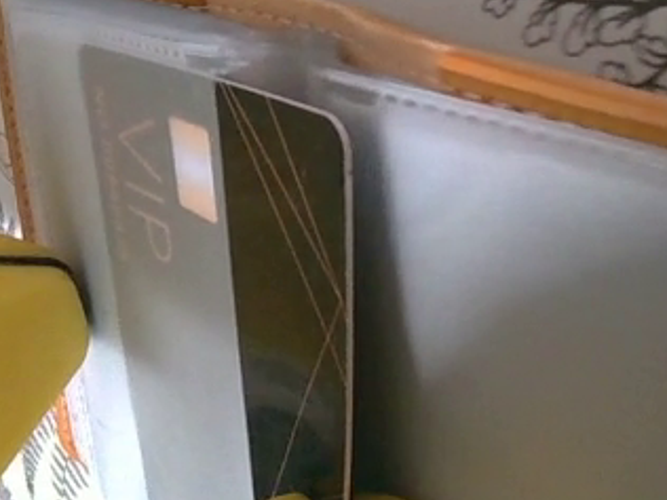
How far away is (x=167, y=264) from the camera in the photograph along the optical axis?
0.352ft

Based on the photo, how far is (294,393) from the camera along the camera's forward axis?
0.093 metres

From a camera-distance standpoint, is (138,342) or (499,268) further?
(138,342)

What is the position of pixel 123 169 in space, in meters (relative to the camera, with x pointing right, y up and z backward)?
(-0.028, 0.011, -0.109)

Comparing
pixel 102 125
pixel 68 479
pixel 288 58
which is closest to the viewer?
pixel 288 58

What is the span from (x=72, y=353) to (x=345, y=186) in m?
0.070

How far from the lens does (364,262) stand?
0.278ft

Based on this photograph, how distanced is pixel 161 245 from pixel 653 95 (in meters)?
0.065

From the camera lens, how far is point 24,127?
131 mm

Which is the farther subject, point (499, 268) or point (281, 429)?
point (281, 429)

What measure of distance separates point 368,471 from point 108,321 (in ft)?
0.176

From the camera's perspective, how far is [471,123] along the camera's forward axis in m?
0.071

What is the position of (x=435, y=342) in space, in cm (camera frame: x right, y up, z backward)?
(1.0, -0.9, -8.0)

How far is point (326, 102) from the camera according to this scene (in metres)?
0.083

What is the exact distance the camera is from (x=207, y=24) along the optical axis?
94 mm

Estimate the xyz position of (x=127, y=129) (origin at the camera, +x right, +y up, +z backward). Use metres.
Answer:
(-0.026, 0.015, -0.105)

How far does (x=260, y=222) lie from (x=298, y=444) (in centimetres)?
2.6

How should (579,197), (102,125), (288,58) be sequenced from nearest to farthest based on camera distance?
(579,197), (288,58), (102,125)

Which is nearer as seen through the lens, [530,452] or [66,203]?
[530,452]

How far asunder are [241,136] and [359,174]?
0.046 feet

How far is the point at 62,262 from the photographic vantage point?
131 millimetres

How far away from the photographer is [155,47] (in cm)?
9.6
